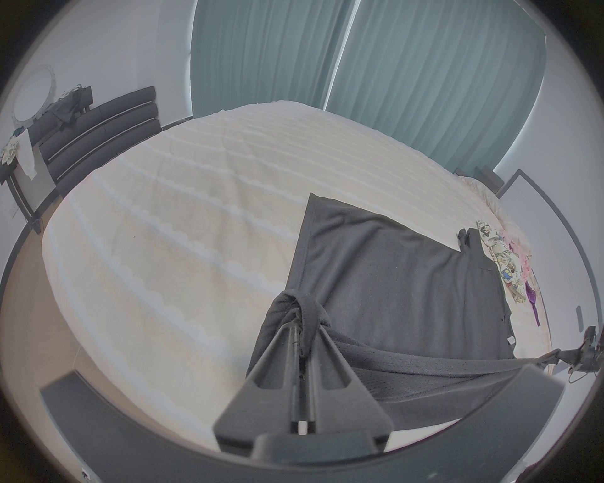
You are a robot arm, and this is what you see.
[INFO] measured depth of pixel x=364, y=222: 25.8 cm.
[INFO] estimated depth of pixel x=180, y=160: 28.3 cm.
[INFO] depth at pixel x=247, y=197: 25.1 cm.
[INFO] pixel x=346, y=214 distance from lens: 25.5 cm.
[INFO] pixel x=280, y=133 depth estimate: 46.5 cm.
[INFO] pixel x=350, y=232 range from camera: 24.0 cm.
